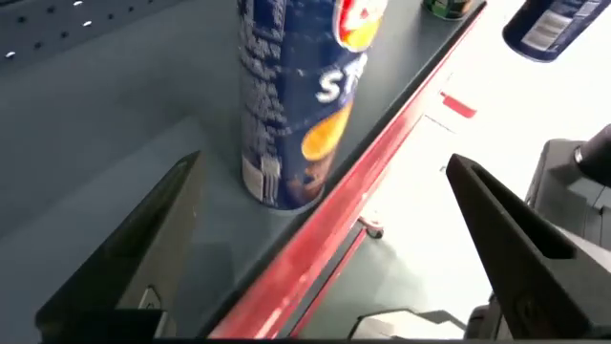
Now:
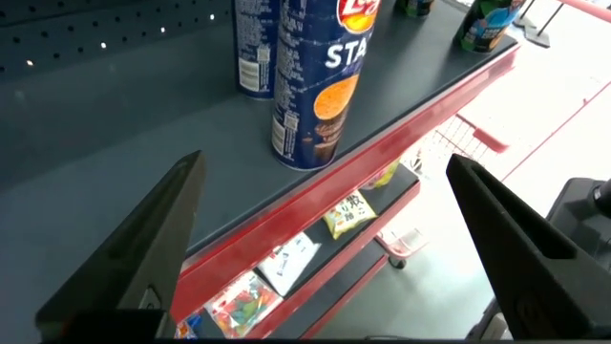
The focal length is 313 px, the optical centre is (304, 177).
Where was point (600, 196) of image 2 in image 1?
[582, 158]
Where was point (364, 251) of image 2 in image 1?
hidden
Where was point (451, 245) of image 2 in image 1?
[422, 204]
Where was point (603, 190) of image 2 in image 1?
[585, 151]
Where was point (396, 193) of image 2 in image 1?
hidden
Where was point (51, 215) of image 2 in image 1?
out of view
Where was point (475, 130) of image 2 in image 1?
[445, 98]
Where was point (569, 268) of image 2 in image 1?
on the gripper
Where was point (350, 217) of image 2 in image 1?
hidden
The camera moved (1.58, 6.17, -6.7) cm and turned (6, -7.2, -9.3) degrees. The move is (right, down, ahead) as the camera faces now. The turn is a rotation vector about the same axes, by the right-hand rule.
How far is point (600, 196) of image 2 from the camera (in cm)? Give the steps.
Match in image 1: (582, 158)
Lens distortion: small
Without the rotation = (582, 158) rotated by (-6, 7.2, 9.3) degrees = (661, 246)
Shift in x = 661 - 600 = 61 px
Pixels from centre = 661 - 304 = 357 px
Depth = (focal length × move right - pixels from centre × move ahead) / shift = (313 × 1.58 - 357 × (-6.7)) / 61 = (494.54 - (-2391.9)) / 61 = 2886.44 / 61 = 47.3 cm
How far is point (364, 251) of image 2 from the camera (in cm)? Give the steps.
Match in image 1: hidden, so can't triangulate
Depth ≈ 116.3 cm
